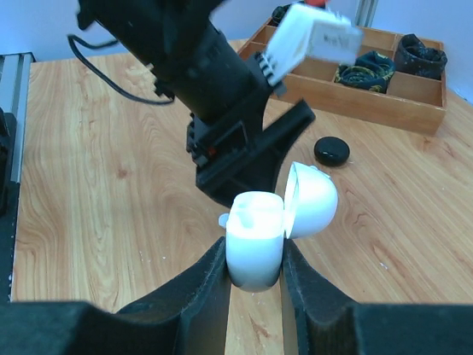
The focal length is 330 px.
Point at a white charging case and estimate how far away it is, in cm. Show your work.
Position in the image: (259, 222)
Edge pixels: (229, 269), (318, 171)
Apparent size = √((318 − 229)² + (269 − 171)²) = 132 px
True size ≈ 4.9 cm
Depth = focal length × true size ÷ apparent size = 330 × 4.9 ÷ 132 = 12.3 cm
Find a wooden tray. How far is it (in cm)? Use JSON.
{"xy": [412, 106], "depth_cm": 49.3}
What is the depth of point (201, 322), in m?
0.08
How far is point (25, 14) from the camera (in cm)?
56.7
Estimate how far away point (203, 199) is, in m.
0.40
